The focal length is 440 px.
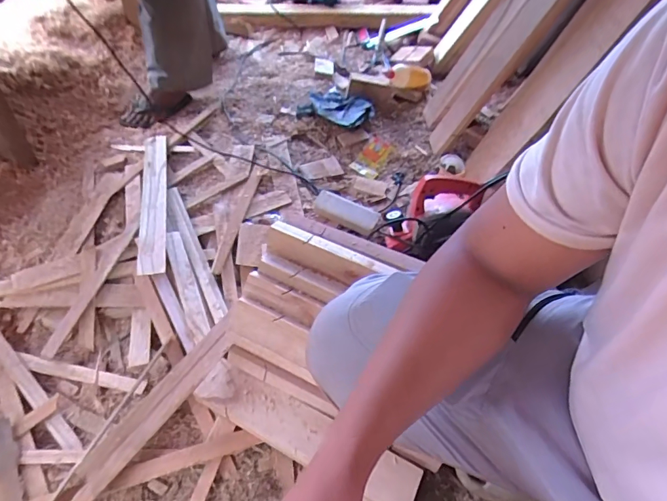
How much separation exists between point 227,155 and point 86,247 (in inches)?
16.89

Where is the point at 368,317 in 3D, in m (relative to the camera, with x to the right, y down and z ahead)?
(0.041, 0.078, 0.506)

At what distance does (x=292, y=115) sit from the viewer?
135.2 cm

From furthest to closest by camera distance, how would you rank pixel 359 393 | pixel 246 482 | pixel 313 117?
1. pixel 313 117
2. pixel 246 482
3. pixel 359 393

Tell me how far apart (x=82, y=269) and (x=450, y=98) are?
1010mm

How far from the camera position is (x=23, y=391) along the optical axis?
777 millimetres

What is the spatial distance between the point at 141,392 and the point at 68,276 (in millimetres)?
316

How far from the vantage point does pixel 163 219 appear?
1.013 metres

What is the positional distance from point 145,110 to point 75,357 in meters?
0.795

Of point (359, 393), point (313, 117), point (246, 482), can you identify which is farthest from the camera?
point (313, 117)

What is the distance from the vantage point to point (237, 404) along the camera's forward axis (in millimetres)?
753

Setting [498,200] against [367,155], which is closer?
[498,200]

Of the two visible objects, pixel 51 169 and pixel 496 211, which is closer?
pixel 496 211

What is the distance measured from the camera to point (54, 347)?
830 millimetres

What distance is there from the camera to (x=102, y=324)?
0.887 m

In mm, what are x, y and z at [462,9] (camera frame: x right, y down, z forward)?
(428, -796, 1445)

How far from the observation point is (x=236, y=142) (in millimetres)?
1243

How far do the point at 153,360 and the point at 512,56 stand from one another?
3.300 ft

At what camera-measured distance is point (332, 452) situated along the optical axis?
1.180 feet

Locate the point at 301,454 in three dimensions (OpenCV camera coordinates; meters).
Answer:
(-0.051, 0.326, 0.700)

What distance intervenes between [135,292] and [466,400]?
2.392ft

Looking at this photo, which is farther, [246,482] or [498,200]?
[246,482]

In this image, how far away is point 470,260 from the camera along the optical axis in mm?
416
